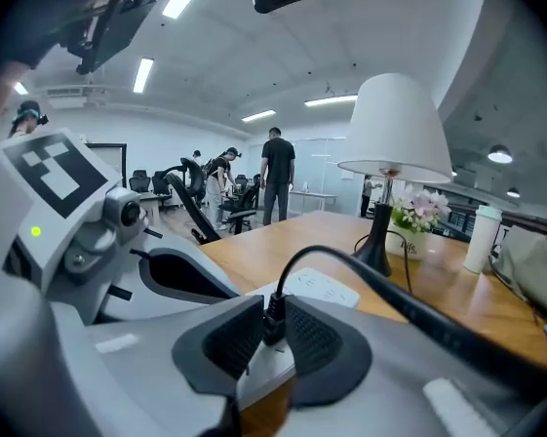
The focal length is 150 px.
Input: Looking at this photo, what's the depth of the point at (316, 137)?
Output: 408.2 cm
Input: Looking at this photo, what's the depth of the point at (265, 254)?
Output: 31.7 cm
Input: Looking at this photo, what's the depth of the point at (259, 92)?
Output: 350.1 cm
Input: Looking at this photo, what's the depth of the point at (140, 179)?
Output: 257.1 cm
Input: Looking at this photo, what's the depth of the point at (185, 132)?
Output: 382.0 cm
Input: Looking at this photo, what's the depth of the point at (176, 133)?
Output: 364.0 cm
